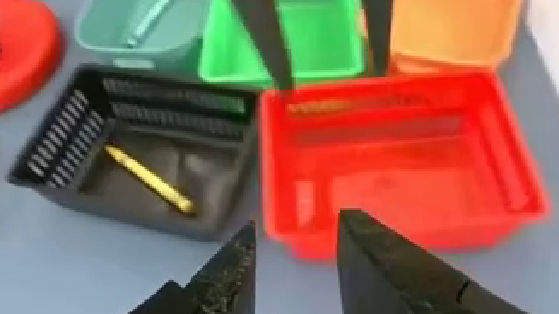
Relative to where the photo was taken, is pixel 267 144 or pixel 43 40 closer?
pixel 267 144

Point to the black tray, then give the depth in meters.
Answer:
(132, 139), 0.430 meters

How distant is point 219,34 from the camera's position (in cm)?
42.4

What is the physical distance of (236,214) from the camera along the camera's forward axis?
38.4 centimetres

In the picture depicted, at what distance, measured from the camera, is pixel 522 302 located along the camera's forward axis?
335mm

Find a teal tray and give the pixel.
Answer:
(142,2)

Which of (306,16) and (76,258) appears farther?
(306,16)

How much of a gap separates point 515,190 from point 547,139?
0.088m

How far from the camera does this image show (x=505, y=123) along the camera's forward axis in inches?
13.49

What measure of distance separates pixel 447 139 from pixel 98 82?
263 mm

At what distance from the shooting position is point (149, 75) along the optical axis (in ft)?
1.308

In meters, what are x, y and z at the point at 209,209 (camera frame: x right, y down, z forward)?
(-0.050, 0.036, 0.388)

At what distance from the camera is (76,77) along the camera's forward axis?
40.6 cm

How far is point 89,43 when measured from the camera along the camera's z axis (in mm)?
435

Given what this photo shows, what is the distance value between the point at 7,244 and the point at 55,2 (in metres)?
0.280

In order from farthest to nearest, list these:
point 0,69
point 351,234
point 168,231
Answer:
point 0,69
point 168,231
point 351,234

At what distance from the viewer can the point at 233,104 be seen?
1.292ft

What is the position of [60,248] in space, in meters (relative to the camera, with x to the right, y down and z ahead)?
(-0.155, 0.065, 0.382)

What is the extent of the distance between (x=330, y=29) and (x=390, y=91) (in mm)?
129
